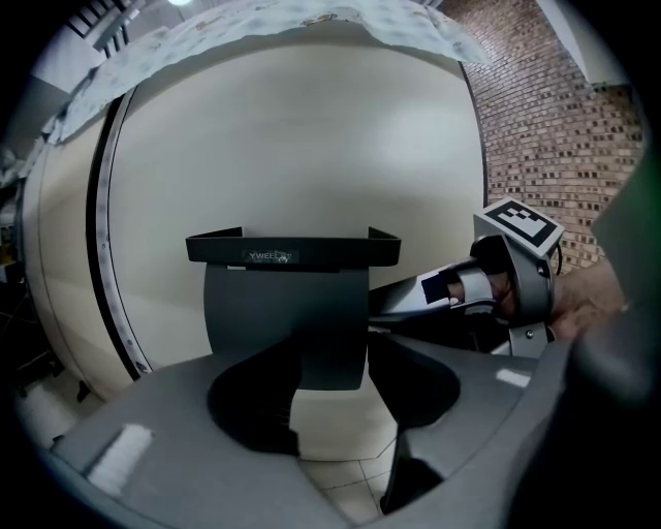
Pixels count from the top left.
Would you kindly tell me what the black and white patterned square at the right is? It looks like a printed visual marker mounted on the handheld device.
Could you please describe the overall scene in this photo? A wide, fisheye view shows a dark, flat object with a raised rim in front of a large, plain cream surface. A hand is holding a device at the right, near a brick-patterned area, and a patterned cloth lies along the top. Pale floor tiles can be seen at the bottom.
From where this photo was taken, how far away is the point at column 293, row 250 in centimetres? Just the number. 11
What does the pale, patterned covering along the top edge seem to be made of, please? Fabric or thin plastic sheeting.
